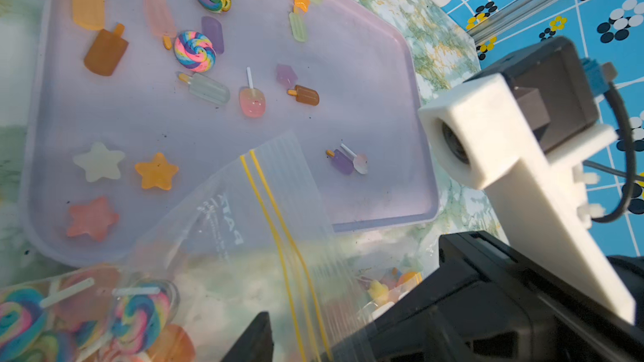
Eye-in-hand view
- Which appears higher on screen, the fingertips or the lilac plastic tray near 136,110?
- The lilac plastic tray near 136,110.
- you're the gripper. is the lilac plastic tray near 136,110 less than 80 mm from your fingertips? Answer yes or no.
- No.
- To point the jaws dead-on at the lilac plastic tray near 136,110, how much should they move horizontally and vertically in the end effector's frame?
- 134 mm to the left, then 37 mm up.
